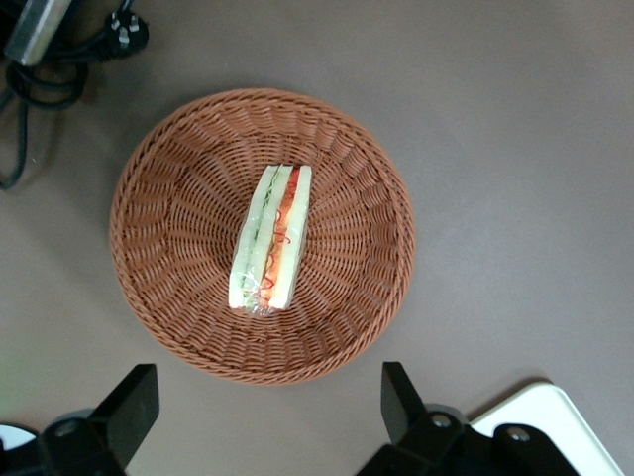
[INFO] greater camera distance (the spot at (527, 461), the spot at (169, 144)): the spot at (169, 144)
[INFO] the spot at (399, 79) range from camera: 39cm
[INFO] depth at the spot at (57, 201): 41cm
